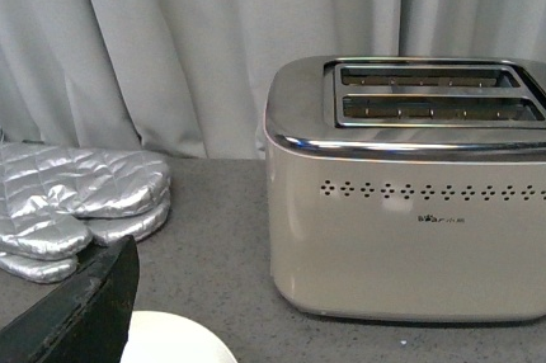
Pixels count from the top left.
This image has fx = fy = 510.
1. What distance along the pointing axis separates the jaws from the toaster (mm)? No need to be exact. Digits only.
196
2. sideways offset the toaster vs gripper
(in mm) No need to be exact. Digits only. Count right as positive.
79
